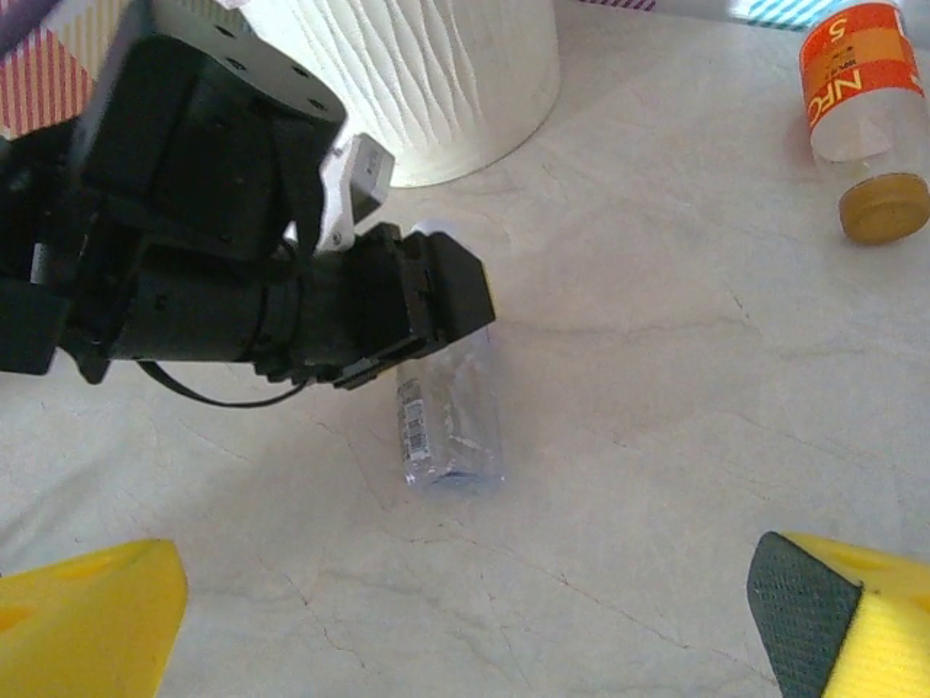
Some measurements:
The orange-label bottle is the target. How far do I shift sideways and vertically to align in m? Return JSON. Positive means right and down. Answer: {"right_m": 0.235, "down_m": -0.083}
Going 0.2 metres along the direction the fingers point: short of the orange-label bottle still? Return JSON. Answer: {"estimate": true}
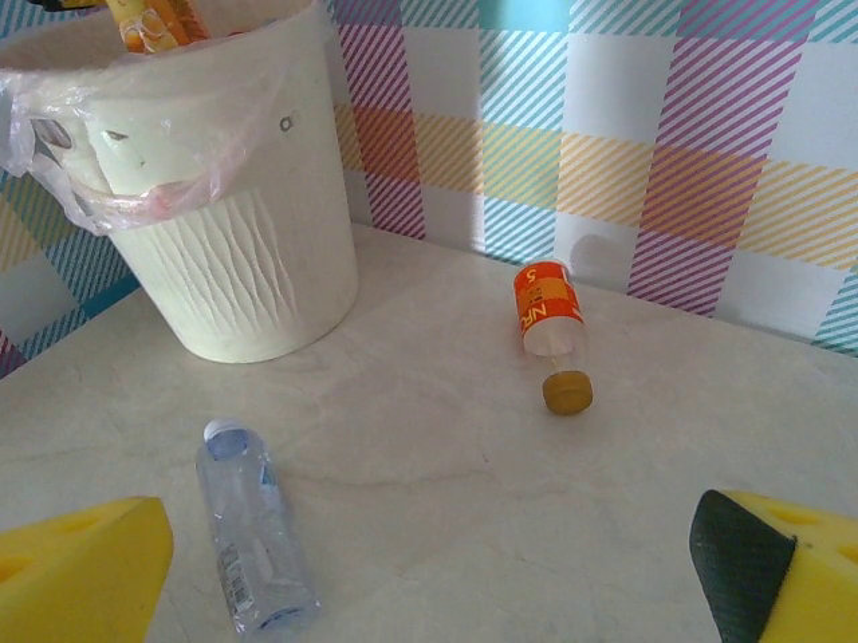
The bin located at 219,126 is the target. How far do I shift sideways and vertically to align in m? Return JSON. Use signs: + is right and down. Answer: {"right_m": -0.149, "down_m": -0.033}
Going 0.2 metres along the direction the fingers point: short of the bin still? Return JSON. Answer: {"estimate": true}
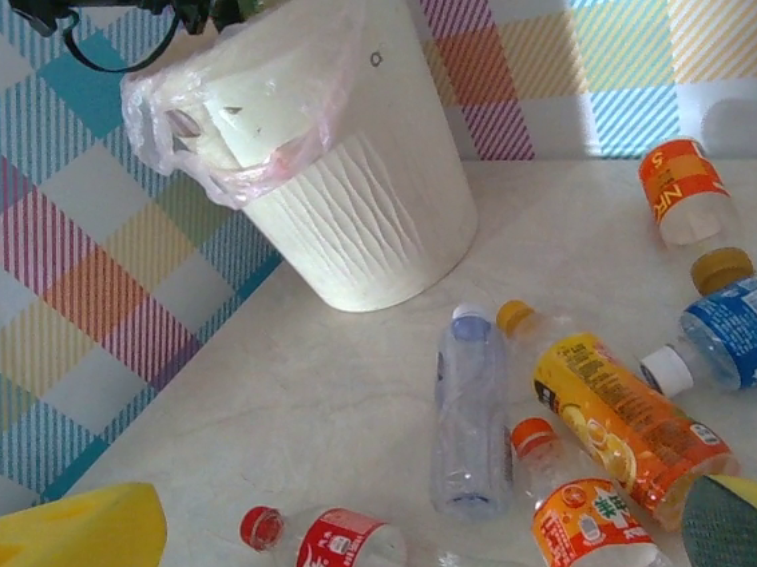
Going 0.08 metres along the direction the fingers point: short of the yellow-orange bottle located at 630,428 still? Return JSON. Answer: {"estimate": true}
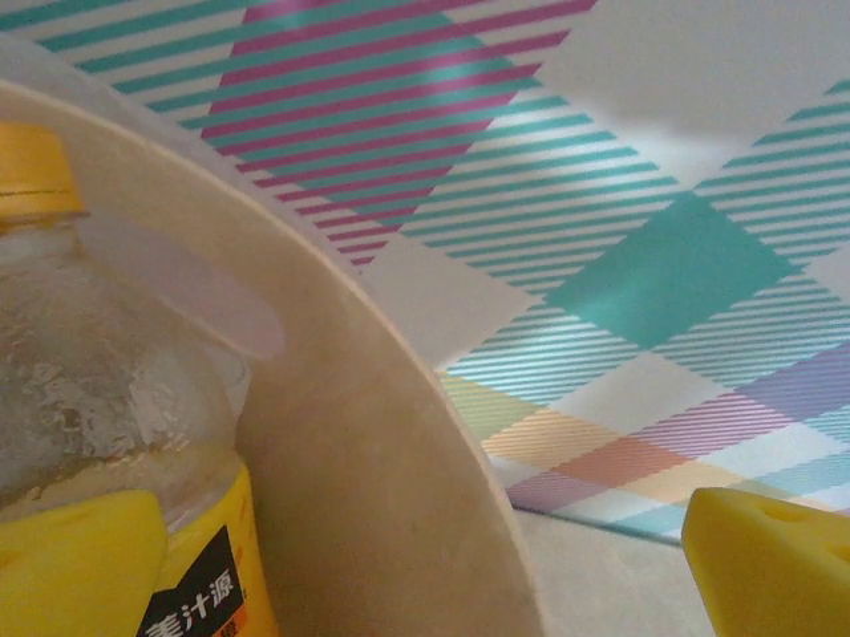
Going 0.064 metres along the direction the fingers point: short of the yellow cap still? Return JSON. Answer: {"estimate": false}
